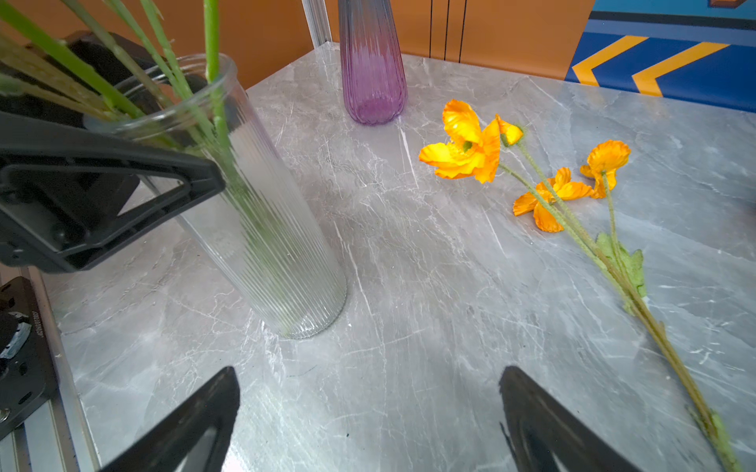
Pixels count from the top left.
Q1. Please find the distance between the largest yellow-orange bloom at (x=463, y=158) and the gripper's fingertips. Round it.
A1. About 0.15 m.

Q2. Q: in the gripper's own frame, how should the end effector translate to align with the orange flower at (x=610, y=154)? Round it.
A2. Just 0.25 m to the right and 0.03 m up.

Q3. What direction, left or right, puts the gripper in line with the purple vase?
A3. I'm going with right.

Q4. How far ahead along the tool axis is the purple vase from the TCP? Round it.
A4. Approx. 0.39 m.

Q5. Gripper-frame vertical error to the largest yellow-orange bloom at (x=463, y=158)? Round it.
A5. The up/down move of the end effector in its own frame that lines it up with the largest yellow-orange bloom at (x=463, y=158) is 0.05 m up.

